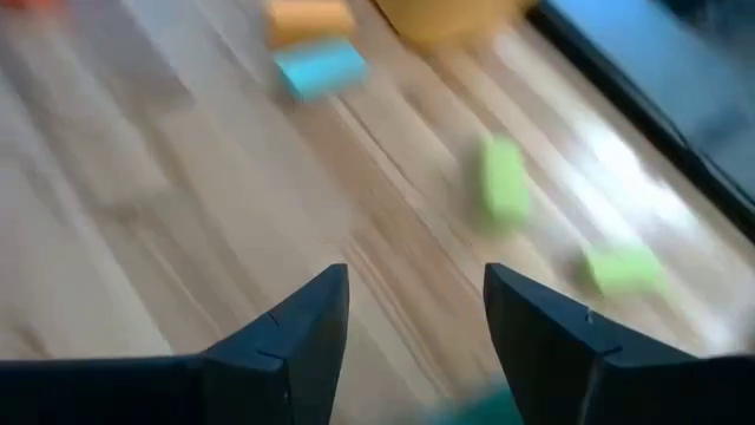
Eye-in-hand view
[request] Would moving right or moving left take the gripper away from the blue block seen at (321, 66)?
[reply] right
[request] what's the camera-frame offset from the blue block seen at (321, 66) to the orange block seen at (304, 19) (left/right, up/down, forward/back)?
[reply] left 11 millimetres, then up 33 millimetres, then back 4 millimetres
